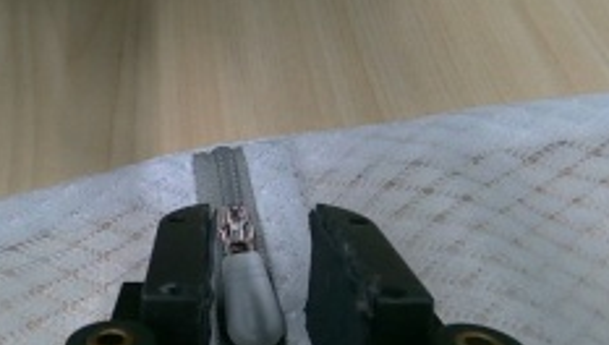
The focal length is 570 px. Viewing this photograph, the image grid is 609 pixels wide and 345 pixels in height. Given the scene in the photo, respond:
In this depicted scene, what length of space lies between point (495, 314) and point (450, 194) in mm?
28

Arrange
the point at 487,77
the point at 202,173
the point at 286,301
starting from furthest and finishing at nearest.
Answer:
the point at 487,77
the point at 202,173
the point at 286,301

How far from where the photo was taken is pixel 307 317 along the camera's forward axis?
0.110 meters

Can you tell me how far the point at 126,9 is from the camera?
162mm

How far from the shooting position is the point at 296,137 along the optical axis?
139mm

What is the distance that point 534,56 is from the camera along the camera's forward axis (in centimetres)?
16.2

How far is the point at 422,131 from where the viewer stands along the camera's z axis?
143 millimetres

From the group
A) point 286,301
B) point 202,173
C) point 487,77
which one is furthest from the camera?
point 487,77

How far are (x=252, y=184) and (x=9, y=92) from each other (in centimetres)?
7.0

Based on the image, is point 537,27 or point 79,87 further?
point 537,27

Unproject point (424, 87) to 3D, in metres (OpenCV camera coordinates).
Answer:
(0.029, -0.021, 0.153)

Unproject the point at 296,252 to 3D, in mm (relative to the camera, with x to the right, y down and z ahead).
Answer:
(-2, 17, 120)

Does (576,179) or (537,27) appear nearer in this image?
(576,179)

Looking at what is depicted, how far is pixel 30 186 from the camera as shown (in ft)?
0.409

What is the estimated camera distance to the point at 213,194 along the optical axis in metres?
0.127

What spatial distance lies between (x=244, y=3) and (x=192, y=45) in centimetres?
2.2

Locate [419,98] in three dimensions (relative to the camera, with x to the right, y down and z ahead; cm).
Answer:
(2.8, -1.8, 15.0)

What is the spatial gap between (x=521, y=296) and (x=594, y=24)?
90 millimetres

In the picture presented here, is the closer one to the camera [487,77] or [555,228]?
[555,228]

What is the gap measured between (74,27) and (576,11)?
0.456 ft

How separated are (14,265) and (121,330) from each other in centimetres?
6.1

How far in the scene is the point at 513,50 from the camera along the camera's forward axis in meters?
0.162

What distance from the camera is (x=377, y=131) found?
14.2cm
